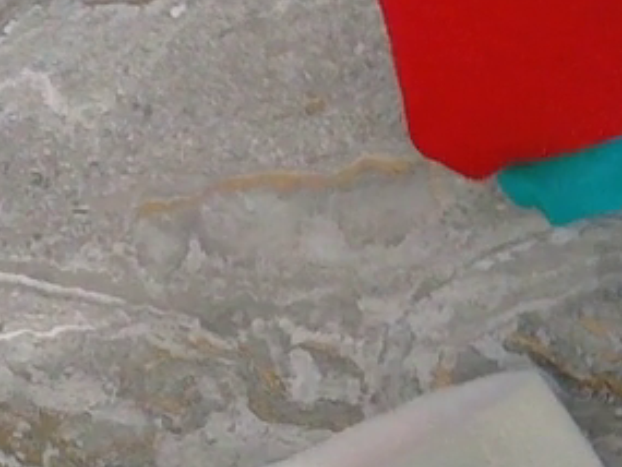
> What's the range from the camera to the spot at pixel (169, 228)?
Roughly 18.9 cm.
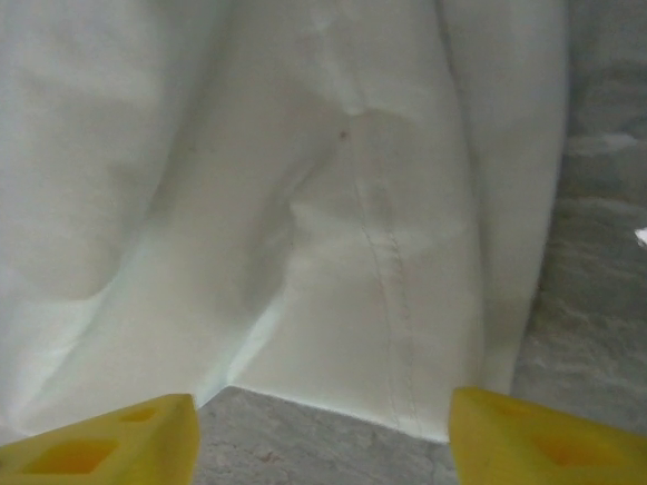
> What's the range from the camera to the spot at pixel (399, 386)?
Roughly 12.1 cm.
